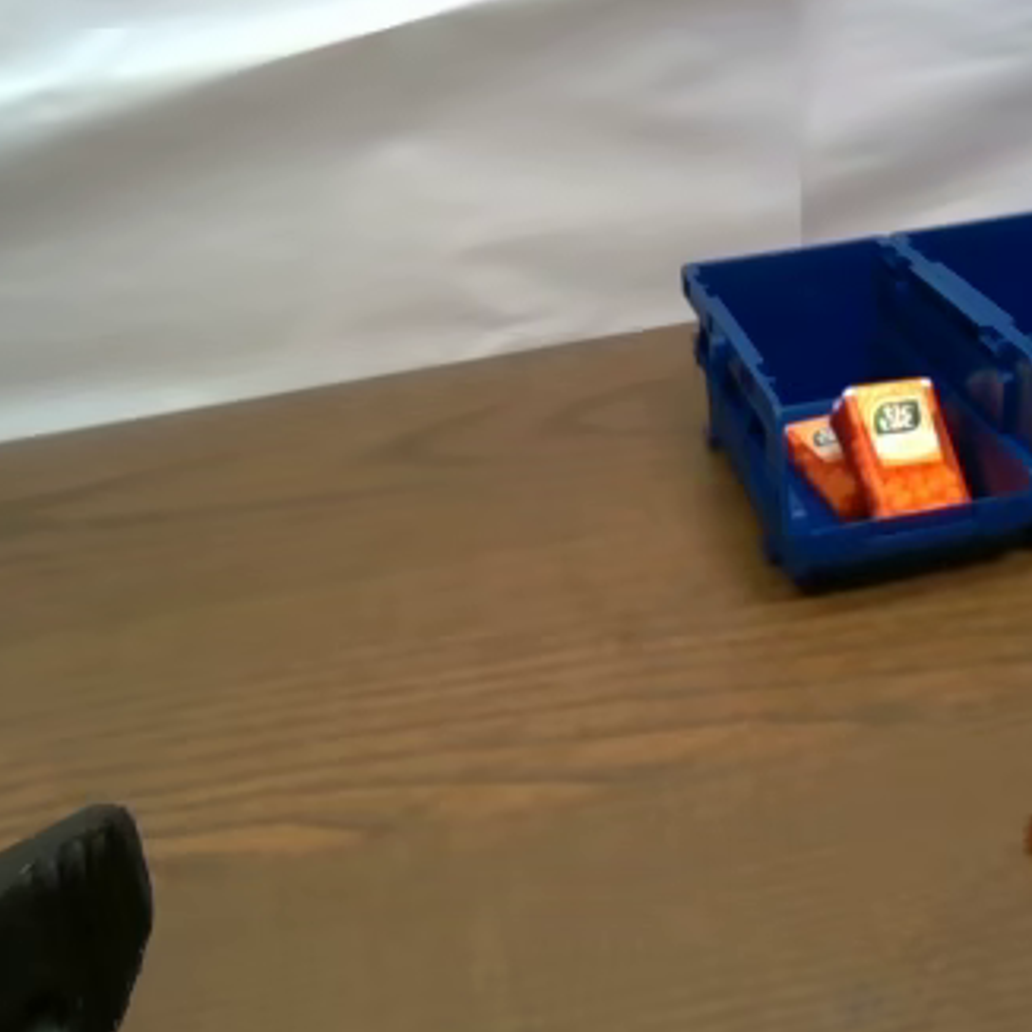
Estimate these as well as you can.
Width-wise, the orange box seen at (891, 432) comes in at 3.8 centimetres.
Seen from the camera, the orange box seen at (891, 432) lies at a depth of 39.4 centimetres.
